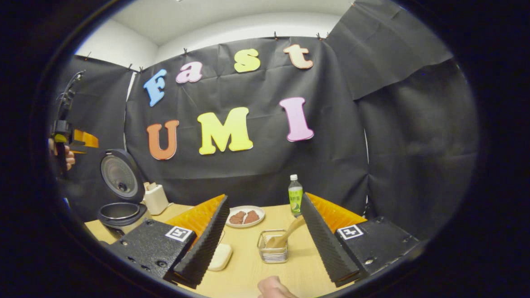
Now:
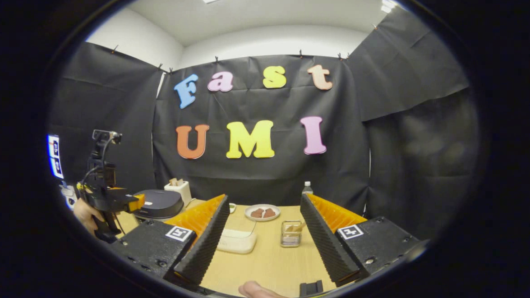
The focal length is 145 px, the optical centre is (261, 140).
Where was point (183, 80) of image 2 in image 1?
[152, 77]
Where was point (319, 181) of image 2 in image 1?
[309, 173]
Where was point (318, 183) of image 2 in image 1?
[308, 175]
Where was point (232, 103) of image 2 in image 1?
[202, 93]
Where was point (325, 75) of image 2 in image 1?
[304, 54]
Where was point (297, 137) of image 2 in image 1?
[278, 122]
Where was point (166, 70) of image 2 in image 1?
[136, 69]
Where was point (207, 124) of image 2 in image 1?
[177, 119]
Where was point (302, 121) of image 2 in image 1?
[282, 103]
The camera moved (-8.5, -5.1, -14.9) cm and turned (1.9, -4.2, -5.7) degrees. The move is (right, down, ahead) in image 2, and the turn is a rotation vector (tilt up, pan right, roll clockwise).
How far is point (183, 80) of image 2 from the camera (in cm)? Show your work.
In image 1: (152, 77)
Lens distortion: too large to triangulate
Estimated depth ≈ 114.1 cm
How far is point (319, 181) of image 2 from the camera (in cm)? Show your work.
In image 1: (309, 173)
Lens distortion: too large to triangulate
Estimated depth ≈ 93.7 cm
